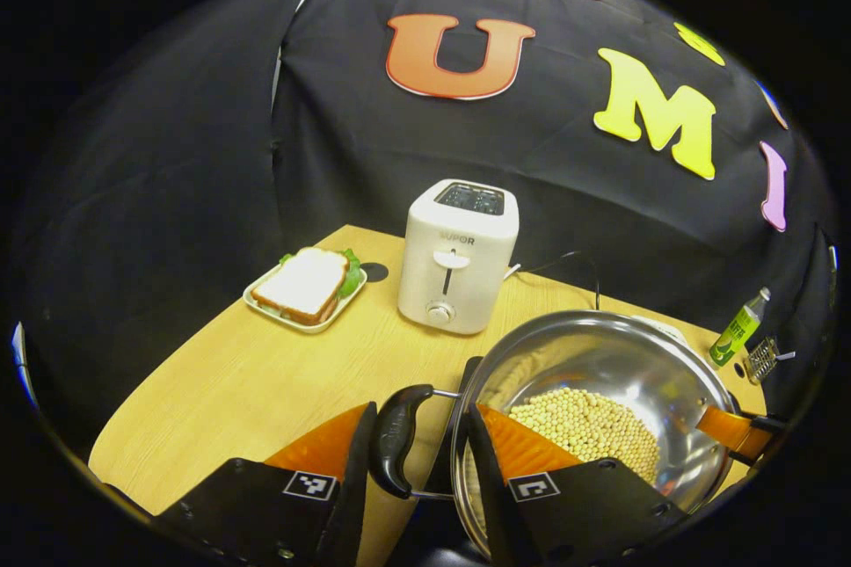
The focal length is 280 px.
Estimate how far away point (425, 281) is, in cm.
30.5
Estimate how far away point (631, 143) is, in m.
0.401
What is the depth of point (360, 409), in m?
0.134
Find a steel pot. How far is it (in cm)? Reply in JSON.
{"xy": [618, 365], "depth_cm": 22.2}
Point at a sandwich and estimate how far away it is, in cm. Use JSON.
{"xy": [303, 283], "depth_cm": 32.5}
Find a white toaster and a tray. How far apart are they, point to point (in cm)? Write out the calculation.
White toaster: pixel (456, 254), depth ≈ 27.5 cm
Tray: pixel (277, 317), depth ≈ 29.9 cm
Gap in the image plane ≈ 22.3 cm
Depth gap = 29.9 - 27.5 = 2.4 cm
Total distance = √(gap in the image plane² + depth gap²) = √(22.3² + 2.4²) = 22.4 cm
